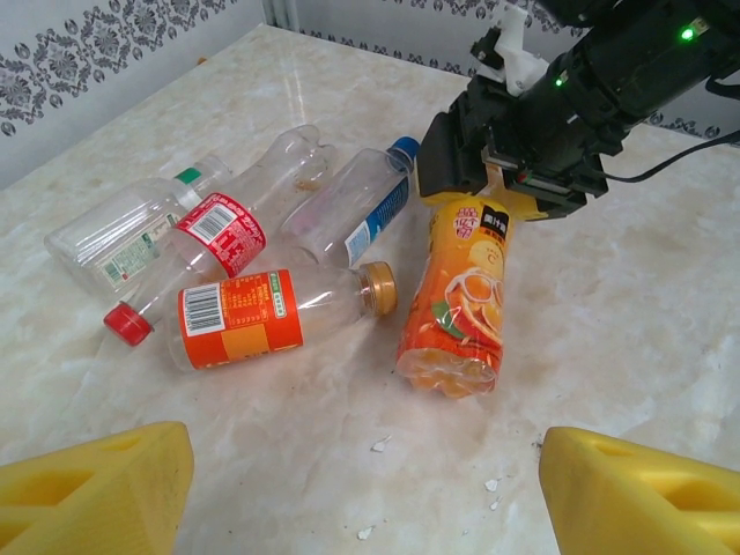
Q1. How much more forward travel do the fingers need to be level with the orange label @ (237, 318)?
a) 0.19 m b) 0.09 m
A1. a

Q2. How much more forward travel do the fingers need to be level with the blue-capped bottle @ (335, 226)?
a) 0.38 m b) 0.19 m c) 0.27 m
A2. c

Q3. How far should the hand move laterally to line up with the orange label @ (237, 318)?
a) left by 0.08 m b) right by 0.08 m
A3. a

Q4. Operator check: the blue-capped bottle @ (335, 226) left or right of TCP?
a) right b) left
A4. b

